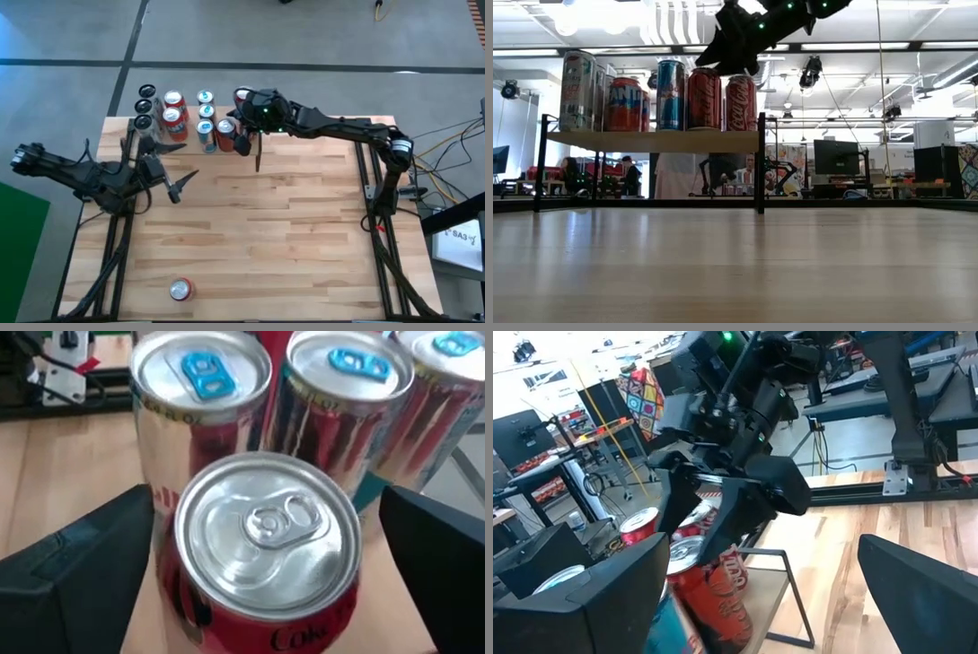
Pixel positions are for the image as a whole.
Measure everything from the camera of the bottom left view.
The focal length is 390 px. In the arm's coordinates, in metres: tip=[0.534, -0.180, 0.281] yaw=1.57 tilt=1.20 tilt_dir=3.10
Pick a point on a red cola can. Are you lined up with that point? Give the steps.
Red cola can: at (261, 543)
Spot straight below the gripper: (274, 513)
Error right in the image ≈ -0.004 m
Error up in the image ≈ -0.009 m
Image right, in the arm's axes = (cos(yaw), sin(yaw)) = (cos(1.57), sin(1.57)) = (0.001, 1.000)
Image up, in the arm's axes = (-sin(yaw), cos(yaw)) = (-1.000, 0.001)
Move = error right × image right + error up × image up = -0.004 × (0.001, 1.000) + (-0.009) × (-1.000, 0.001) = (0.009, -0.004) m
Goal = tip + move = (0.534, -0.180) + (0.009, -0.004) = (0.543, -0.184) m
Distance to move = √(0.009² + (-0.004)²) = 0.010 m
Lined up (within 0.02 m)? 0.010 < 0.02, so yes
